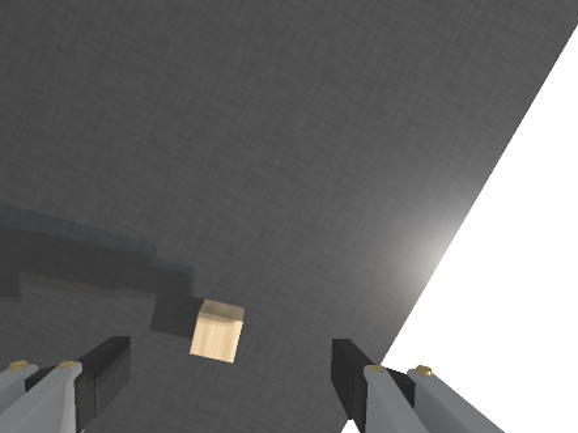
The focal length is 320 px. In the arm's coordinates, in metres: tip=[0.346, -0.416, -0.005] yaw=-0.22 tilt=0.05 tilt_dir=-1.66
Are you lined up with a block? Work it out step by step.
Block: pixel (217, 331)
Spot straight below the gripper: (237, 321)
Error right in the picture ≈ -0.011 m
Error up in the picture ≈ -0.006 m
Picture right, in the arm's axes = (cos(yaw), sin(yaw)) = (cos(-0.22), sin(-0.22)) = (0.976, -0.218)
Picture up, in the arm's axes = (-sin(yaw), cos(yaw)) = (0.218, 0.976)
Move = error right * picture right + error up * picture up = -0.011 * (0.976, -0.218) + (-0.006) * (0.218, 0.976) = (-0.012, -0.003) m
Target = tip + move = (0.346, -0.416) + (-0.012, -0.003) = (0.334, -0.419) m
Distance to move = sqrt((-0.012)^2 + (-0.003)^2) = 0.012 m
Lined up (within 0.02 m)? 0.012 < 0.02, so yes
